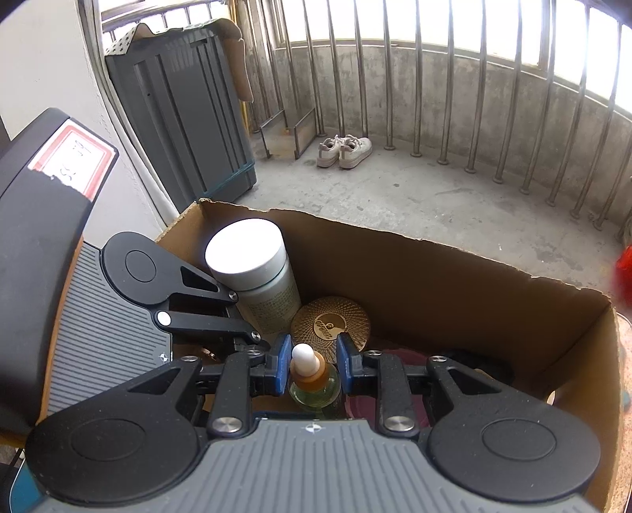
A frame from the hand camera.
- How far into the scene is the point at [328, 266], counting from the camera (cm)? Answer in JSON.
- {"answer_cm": 21.7}
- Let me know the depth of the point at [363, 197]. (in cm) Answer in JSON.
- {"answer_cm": 118.2}
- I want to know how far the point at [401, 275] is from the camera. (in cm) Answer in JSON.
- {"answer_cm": 18.9}
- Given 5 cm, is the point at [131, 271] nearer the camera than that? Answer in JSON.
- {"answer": false}
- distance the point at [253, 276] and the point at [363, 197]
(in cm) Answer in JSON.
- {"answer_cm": 107.3}
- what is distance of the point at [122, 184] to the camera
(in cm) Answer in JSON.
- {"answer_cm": 71.9}
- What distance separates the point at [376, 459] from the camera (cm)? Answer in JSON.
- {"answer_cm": 4.5}
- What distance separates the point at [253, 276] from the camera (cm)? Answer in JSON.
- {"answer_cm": 17.9}
